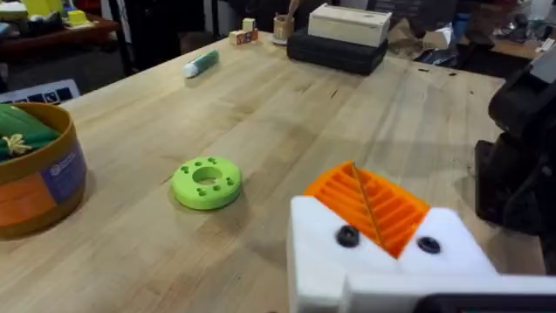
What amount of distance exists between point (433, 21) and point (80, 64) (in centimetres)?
305.2

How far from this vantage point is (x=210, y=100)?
0.63 meters

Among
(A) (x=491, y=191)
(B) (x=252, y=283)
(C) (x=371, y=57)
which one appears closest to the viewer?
(B) (x=252, y=283)

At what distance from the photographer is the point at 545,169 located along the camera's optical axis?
347 millimetres

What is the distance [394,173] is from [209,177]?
266 mm

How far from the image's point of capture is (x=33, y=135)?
0.35 meters

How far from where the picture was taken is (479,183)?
444mm

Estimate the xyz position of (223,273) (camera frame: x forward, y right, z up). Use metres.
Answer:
(0.319, -0.056, -0.118)

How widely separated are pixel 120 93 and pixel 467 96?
74.2 centimetres

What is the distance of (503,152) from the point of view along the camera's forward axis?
41.2 cm

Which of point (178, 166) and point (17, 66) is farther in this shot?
point (17, 66)

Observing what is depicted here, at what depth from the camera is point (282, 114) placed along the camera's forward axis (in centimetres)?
60.1

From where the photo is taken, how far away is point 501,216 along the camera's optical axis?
39.6 centimetres

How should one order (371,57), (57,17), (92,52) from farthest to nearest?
(92,52) → (57,17) → (371,57)

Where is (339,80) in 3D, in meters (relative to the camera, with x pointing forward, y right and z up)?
(0.750, 0.146, 0.177)

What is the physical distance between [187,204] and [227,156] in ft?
0.39

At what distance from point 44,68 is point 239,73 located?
3.03m

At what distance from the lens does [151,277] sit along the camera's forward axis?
311 mm

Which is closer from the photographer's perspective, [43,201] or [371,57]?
[43,201]

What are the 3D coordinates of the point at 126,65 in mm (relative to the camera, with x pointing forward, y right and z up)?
(2651, -1260, 760)

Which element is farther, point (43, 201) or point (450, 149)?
point (450, 149)

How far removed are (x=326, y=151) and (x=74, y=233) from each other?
1.156ft

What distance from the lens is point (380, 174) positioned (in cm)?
46.4
